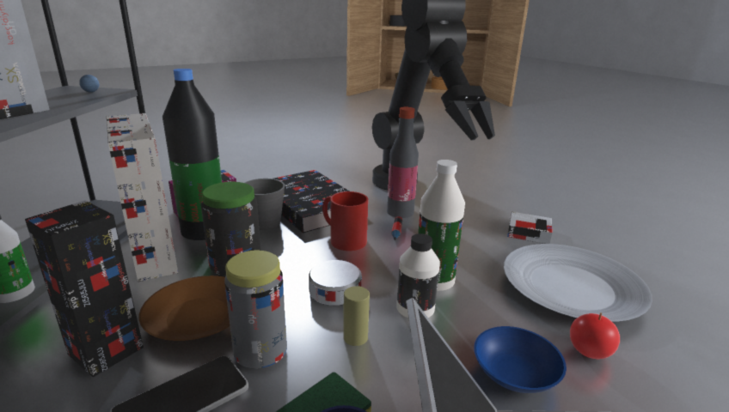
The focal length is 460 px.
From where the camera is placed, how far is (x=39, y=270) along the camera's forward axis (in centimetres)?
75.0

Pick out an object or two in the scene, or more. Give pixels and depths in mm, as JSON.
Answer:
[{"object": "bottle", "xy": [418, 275], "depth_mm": 648}, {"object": "box", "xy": [142, 195], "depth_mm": 697}]

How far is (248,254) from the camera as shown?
0.568 metres

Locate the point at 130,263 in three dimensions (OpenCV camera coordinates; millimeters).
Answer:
(-408, 101, 796)

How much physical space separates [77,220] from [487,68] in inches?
79.82

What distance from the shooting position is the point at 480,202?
1.074 m

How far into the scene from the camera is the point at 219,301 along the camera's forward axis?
70.0 cm

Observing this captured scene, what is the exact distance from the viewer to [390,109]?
1.067m

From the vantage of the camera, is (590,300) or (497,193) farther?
(497,193)

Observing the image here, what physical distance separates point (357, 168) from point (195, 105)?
1.805 feet

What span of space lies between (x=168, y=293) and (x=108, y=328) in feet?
0.441

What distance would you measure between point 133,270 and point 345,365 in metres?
0.422

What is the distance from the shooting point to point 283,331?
582 mm

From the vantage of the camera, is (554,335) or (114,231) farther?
(554,335)

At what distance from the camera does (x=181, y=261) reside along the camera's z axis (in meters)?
0.808

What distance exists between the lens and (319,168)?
1255mm

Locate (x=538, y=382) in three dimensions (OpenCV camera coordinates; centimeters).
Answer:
(21.7, 22.0, 56.9)

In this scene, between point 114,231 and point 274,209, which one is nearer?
point 114,231
